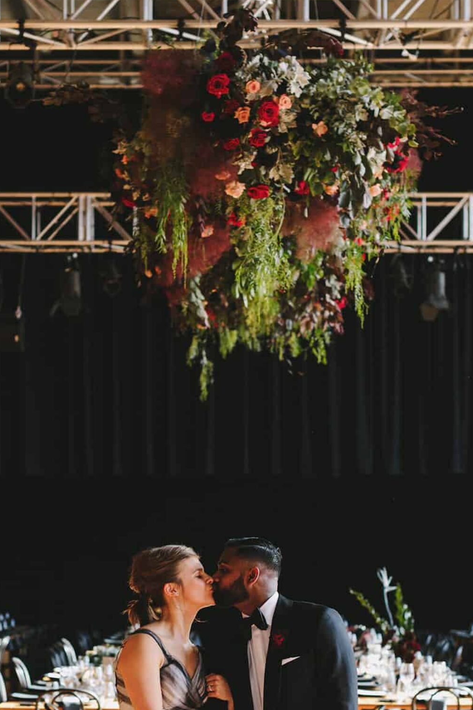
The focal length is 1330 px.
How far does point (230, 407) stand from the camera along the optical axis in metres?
15.5

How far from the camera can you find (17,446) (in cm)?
1529

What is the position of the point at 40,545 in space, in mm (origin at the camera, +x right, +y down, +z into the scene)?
(-2605, 2530, 17520)

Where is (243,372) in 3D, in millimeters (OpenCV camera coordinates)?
(82, 200, 15459)

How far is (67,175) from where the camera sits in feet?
51.4

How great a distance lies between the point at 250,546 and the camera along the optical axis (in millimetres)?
4164

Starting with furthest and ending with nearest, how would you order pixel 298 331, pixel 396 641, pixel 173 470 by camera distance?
pixel 173 470 > pixel 396 641 > pixel 298 331

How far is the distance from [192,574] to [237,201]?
203 centimetres

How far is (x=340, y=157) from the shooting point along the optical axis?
17.4ft

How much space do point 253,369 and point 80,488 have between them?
3.45 meters

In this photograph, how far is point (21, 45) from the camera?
9034 mm

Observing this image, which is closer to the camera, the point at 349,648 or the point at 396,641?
the point at 349,648

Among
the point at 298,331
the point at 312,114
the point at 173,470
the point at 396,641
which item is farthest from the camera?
the point at 173,470

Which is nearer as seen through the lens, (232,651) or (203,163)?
(232,651)

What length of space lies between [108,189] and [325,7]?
8347 mm

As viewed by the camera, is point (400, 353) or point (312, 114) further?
point (400, 353)

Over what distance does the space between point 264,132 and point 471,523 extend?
12913mm

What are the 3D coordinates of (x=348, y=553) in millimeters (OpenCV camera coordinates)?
(1483, 2615, 17433)

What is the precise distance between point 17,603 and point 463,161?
804 cm

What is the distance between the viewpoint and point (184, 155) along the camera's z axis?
17.8 feet

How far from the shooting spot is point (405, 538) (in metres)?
17.5

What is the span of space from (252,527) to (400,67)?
622cm

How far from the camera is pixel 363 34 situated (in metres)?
14.0
